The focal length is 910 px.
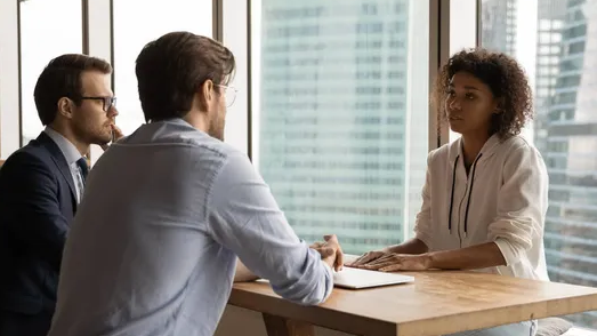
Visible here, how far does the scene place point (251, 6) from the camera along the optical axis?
15.8 feet

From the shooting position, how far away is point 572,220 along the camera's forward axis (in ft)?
10.6

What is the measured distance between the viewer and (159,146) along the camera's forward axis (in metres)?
1.83

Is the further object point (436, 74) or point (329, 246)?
point (436, 74)

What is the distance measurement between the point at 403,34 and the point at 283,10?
90 centimetres

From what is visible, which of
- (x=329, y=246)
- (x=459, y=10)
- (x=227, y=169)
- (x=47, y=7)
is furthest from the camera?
(x=47, y=7)

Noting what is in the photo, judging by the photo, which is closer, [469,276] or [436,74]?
[469,276]

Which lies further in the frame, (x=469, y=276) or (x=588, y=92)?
(x=588, y=92)

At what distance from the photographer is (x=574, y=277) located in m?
3.23

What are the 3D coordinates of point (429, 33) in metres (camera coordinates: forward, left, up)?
(3.59, -0.52, 0.53)

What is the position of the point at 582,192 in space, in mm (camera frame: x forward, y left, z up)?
(3169, -993, -86)

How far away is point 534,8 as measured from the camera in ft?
10.9

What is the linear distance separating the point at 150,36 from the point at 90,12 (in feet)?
1.75

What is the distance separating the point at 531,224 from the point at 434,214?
47 cm

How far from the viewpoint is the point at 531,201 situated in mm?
2674

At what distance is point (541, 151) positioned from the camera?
3.32m

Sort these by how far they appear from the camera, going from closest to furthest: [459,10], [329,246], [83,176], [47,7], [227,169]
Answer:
1. [227,169]
2. [329,246]
3. [83,176]
4. [459,10]
5. [47,7]

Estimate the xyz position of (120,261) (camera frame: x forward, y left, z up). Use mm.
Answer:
(1779, 350, -183)

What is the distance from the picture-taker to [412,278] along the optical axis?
7.31ft

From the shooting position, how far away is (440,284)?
222 centimetres

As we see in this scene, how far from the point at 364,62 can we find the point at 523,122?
4.30 ft

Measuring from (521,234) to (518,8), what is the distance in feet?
3.66

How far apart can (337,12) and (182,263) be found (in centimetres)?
263
